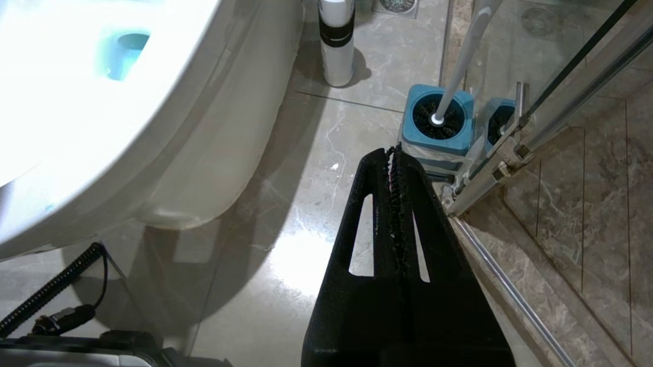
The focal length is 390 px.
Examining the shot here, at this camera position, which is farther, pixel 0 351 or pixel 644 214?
pixel 644 214

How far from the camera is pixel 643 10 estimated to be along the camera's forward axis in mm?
209

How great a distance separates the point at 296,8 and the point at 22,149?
0.554 m

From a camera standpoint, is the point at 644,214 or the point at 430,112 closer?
the point at 430,112

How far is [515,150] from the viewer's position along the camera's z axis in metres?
0.386

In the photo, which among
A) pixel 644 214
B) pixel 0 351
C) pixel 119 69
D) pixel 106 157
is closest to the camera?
pixel 106 157

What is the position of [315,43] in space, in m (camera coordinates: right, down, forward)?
(-0.024, -0.295, 0.820)

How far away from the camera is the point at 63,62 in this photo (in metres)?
0.525

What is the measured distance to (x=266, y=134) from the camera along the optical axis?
74.2cm

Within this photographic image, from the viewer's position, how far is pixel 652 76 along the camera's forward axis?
0.744m

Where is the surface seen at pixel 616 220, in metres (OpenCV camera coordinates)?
(0.522, 0.067, 0.662)

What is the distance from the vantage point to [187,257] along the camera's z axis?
27.47 inches

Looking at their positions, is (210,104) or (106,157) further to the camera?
(210,104)

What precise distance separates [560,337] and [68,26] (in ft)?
2.740

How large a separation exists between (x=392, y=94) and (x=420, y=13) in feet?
0.738

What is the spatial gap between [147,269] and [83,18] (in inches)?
16.02

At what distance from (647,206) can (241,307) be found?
2.472ft

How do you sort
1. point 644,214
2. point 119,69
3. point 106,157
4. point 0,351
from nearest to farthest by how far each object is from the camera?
1. point 106,157
2. point 0,351
3. point 119,69
4. point 644,214

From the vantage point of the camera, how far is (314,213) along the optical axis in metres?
0.710

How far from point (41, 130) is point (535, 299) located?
2.404 feet

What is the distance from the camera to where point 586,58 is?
260 mm

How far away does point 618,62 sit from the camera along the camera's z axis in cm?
23.3

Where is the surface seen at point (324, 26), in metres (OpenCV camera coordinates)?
(-0.004, -0.256, 0.630)
